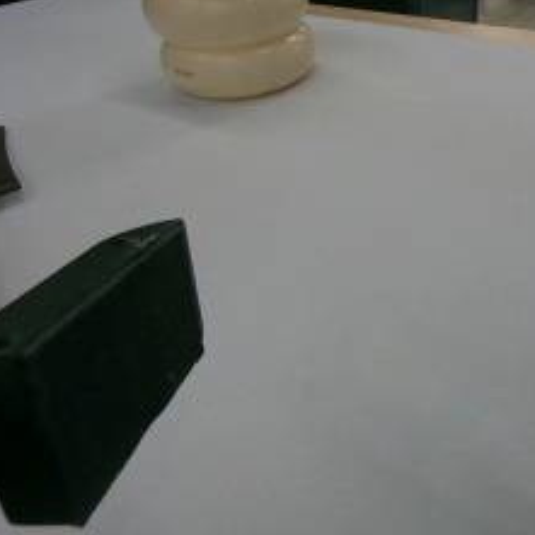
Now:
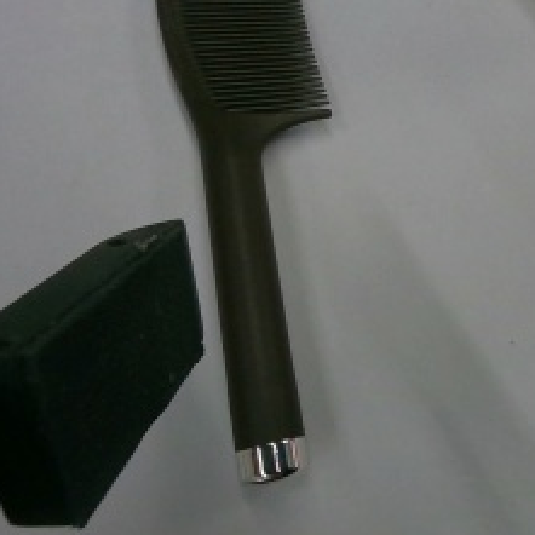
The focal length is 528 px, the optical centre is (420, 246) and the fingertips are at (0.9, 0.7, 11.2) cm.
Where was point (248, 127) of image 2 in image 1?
out of view
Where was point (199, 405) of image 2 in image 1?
out of view
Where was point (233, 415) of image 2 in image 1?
out of view
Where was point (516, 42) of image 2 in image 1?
[173, 132]
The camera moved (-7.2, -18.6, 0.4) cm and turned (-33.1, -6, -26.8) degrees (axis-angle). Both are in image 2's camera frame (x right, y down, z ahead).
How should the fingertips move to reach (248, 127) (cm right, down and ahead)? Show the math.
In image 1: out of view, so can't triangulate
Estimated depth ~ 17.2 cm
Right of the camera = (x - centre x) * depth / focal length = (248 - 420) * 17.2 / 528 = -5.6 cm
Down from the camera = (y - centre y) * depth / focal length = (127 - 246) * 17.2 / 528 = -3.9 cm
From the fingertips = (right, down, depth) - fingertips = (-5.6, -3.9, 17.2) - (0.9, 0.7, 11.2) = (-6.5, -4.6, 6.0) cm
If I closed now, would that point be between the fingertips? no
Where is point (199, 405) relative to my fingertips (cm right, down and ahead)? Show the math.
In image 1: out of view, so can't triangulate
Estimated depth ~ 15.5 cm
Right of the camera = (x - centre x) * depth / focal length = (199 - 420) * 15.5 / 528 = -6.5 cm
Down from the camera = (y - centre y) * depth / focal length = (405 - 246) * 15.5 / 528 = 4.7 cm
From the fingertips = (right, down, depth) - fingertips = (-6.5, 4.7, 15.5) - (0.9, 0.7, 11.2) = (-7.4, 4.0, 4.3) cm
If I closed now, would that point be between the fingertips? no
